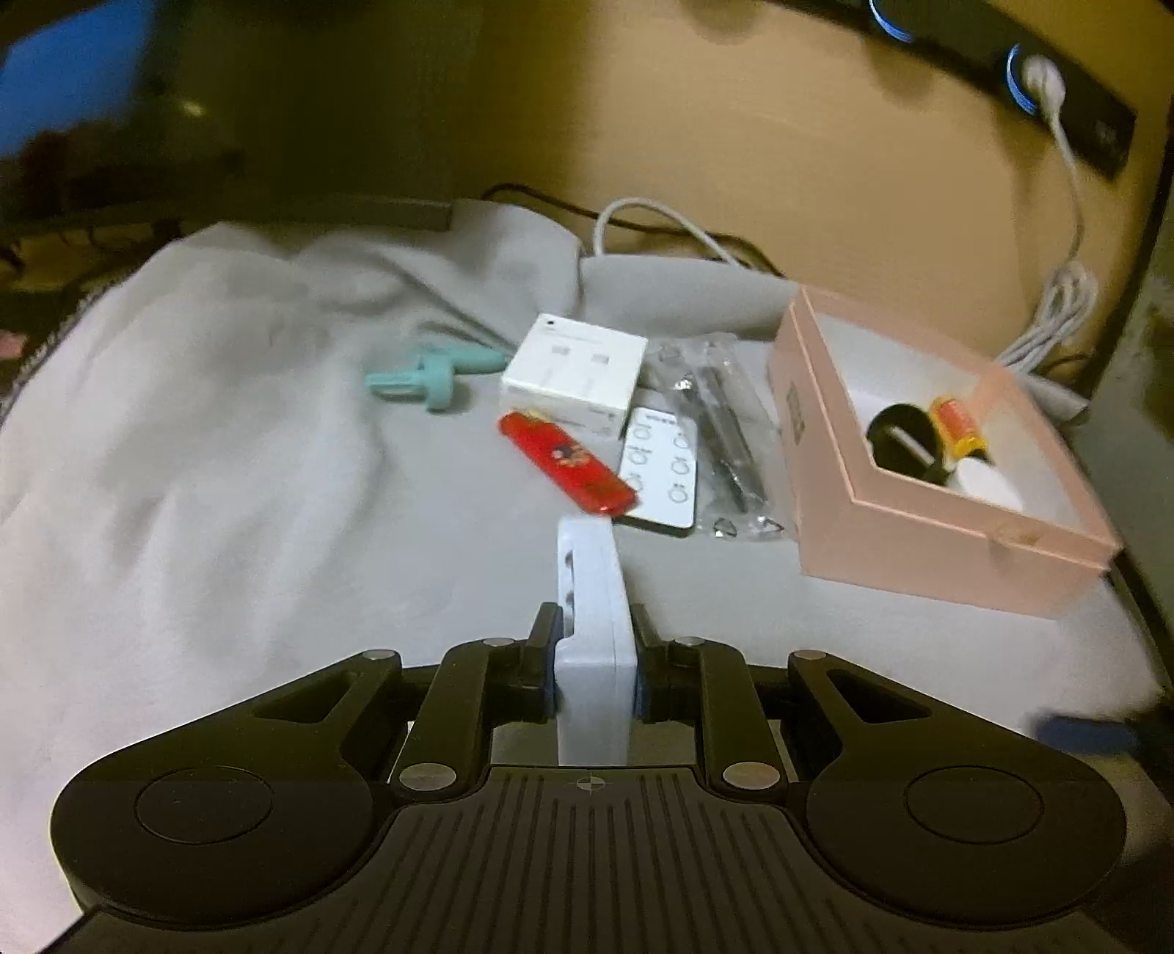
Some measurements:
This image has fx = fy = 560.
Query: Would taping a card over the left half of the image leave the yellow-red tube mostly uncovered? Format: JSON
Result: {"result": "yes"}
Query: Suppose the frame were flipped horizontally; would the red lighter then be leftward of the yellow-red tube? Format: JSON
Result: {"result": "no"}
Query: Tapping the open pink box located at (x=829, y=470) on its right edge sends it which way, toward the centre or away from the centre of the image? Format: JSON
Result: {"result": "toward the centre"}
